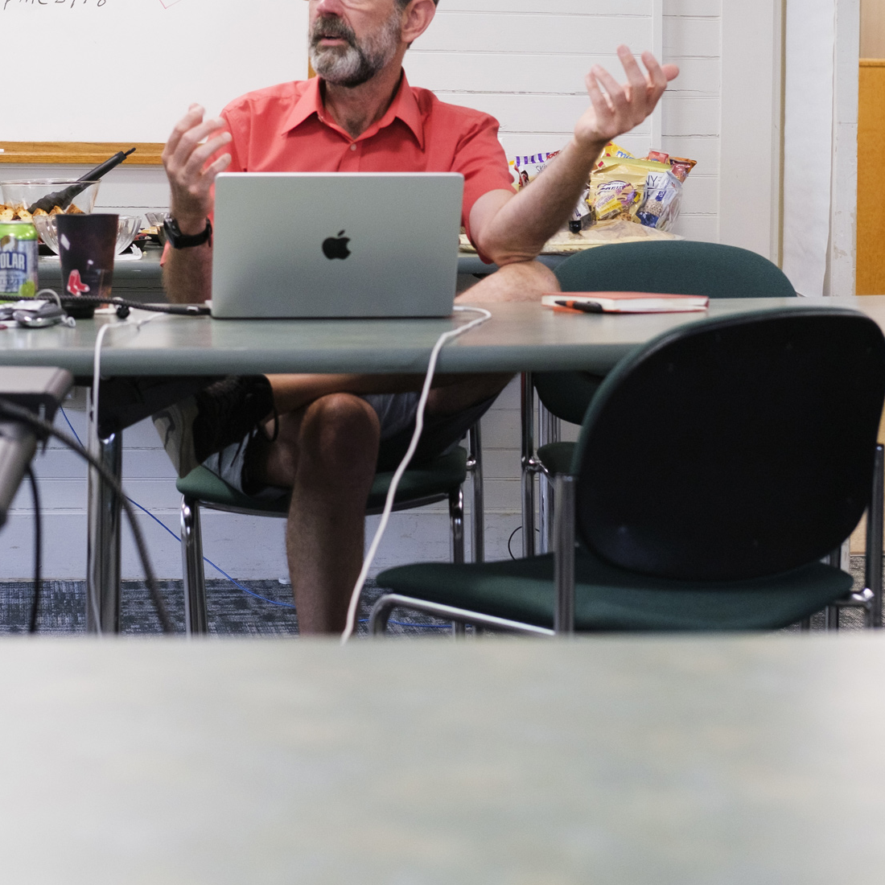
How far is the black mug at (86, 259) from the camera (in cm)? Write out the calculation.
Endpoints: (86, 214), (85, 317)
Real span ~ 14.5 cm
Span in the image = sqrt((86 - 85)**2 + (317 - 214)**2) = 103 px
Focal length ~ 1670 px
Distance from the camera = focal length * real span / span in the image = 1670 * 14.5 / 103 = 235.1 cm
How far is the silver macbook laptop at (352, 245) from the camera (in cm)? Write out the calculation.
Endpoints: (212, 248), (457, 248)
Real span ~ 31.9 cm
Span in the image = 457 - 212 = 245 px
Distance from the camera = focal length * real span / span in the image = 1670 * 31.9 / 245 = 217.4 cm
